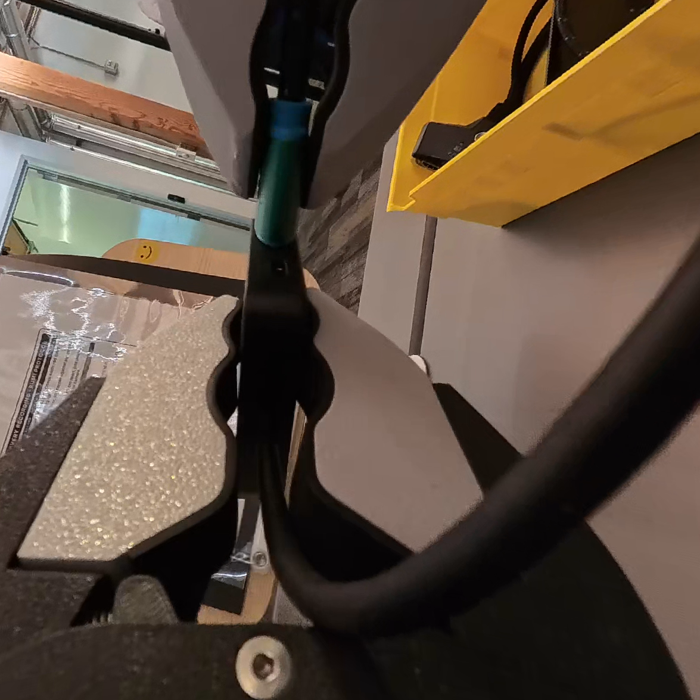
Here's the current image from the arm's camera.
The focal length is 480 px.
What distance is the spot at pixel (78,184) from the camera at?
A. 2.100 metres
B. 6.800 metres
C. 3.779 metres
C.
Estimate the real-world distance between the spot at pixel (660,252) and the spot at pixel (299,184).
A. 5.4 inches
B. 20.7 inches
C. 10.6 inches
C.
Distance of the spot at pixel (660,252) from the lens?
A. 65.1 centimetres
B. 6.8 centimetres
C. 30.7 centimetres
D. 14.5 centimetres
C.
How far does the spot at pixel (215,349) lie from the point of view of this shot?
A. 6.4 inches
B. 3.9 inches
B.
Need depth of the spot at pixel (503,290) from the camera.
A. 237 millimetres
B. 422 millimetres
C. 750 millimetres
B.
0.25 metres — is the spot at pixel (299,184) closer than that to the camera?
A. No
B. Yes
B.
